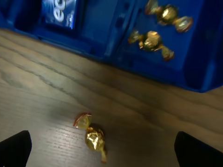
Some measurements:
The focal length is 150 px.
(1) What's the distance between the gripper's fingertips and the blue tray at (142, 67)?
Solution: The blue tray at (142, 67) is 0.093 meters away.
